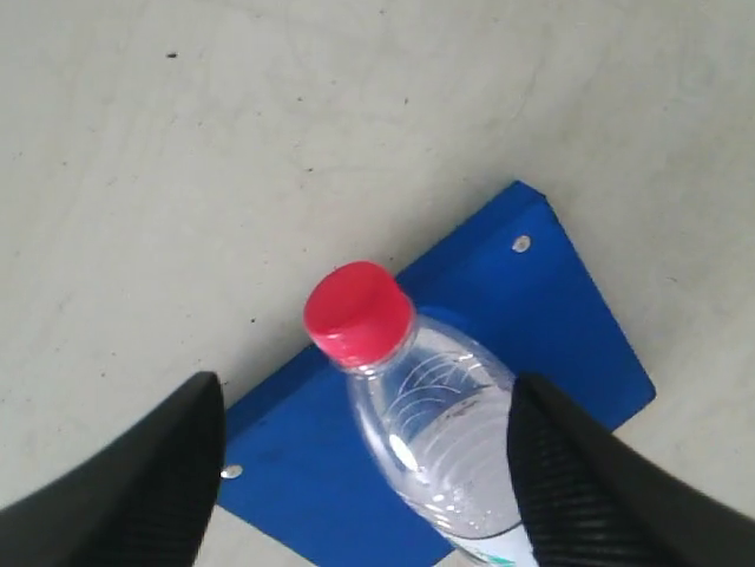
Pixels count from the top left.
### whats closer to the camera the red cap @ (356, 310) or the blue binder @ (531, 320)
the red cap

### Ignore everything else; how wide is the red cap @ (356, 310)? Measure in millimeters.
about 32 mm

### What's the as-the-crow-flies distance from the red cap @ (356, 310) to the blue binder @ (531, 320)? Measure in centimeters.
about 11.1 cm

